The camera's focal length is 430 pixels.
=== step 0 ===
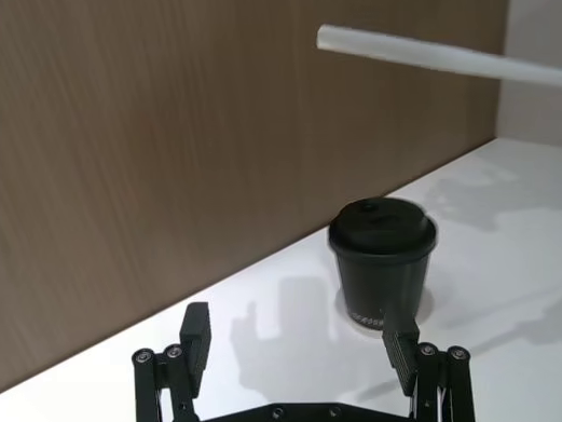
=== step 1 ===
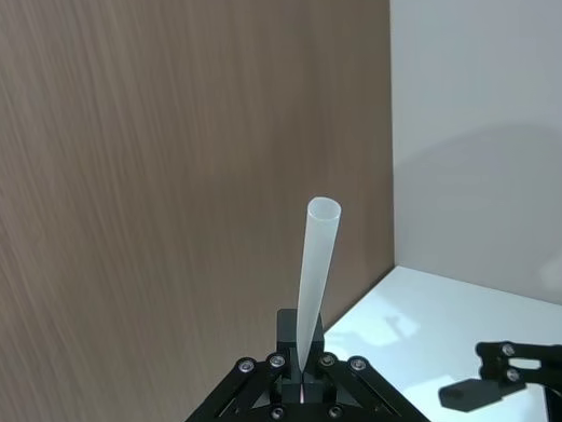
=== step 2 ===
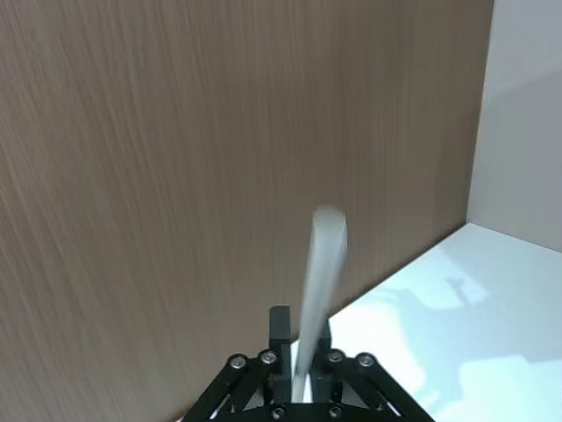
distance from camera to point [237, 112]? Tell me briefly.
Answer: I'd say 13.2 inches.
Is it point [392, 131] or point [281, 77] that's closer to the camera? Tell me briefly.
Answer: I'd say point [281, 77].
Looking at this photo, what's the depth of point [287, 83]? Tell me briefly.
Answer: Approximately 14.2 inches.
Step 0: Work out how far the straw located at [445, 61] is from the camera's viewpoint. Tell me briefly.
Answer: Roughly 6.8 inches.
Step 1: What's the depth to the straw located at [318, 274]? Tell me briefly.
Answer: Roughly 5.4 inches from the viewpoint.
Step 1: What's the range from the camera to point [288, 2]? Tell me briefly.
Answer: Maybe 18.1 inches.
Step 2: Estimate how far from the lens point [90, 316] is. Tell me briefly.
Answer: It's 12.0 inches away.
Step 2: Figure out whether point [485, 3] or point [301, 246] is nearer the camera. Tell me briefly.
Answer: Closer: point [301, 246]
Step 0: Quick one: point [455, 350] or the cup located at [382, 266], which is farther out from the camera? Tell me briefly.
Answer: The cup located at [382, 266], by depth.
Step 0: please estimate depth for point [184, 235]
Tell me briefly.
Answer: Approximately 17.2 inches.
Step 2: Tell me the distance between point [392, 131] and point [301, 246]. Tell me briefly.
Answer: Just about 6.6 inches.
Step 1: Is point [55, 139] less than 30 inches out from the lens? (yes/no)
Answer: yes
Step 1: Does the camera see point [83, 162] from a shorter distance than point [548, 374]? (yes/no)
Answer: no
